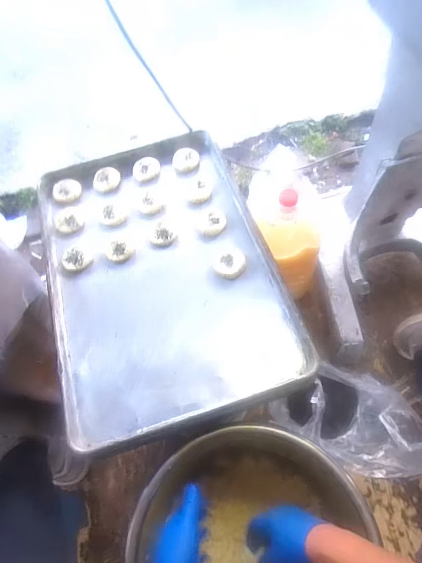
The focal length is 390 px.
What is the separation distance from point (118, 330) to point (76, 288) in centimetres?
11.4

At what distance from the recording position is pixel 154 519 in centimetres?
58.4

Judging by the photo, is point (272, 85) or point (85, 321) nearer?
point (85, 321)

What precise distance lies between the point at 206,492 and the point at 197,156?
0.677 metres

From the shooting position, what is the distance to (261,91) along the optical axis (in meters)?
2.341

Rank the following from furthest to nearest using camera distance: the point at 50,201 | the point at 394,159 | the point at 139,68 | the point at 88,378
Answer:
the point at 139,68 → the point at 50,201 → the point at 394,159 → the point at 88,378

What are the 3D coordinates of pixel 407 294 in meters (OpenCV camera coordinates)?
(0.504, 0.033, 0.993)

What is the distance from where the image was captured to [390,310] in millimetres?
1032

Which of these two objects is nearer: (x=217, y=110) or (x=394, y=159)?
(x=394, y=159)

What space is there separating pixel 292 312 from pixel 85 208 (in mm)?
475

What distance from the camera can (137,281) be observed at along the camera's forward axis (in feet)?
2.377

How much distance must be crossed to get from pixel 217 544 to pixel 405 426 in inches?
16.52

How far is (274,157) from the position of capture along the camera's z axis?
1.013 m

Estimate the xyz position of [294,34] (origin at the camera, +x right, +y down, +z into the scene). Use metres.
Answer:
(0.467, -1.381, 2.167)

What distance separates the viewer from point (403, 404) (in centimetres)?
78.1

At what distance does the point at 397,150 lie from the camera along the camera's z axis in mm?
704

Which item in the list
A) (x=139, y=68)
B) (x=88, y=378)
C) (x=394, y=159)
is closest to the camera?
(x=88, y=378)

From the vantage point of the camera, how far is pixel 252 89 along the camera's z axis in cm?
233.5

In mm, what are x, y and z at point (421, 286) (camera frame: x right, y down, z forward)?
(525, 13, 966)

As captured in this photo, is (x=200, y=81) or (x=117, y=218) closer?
(x=117, y=218)

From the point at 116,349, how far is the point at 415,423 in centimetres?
59.3

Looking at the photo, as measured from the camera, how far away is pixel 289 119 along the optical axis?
7.825 ft

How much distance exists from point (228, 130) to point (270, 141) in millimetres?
300
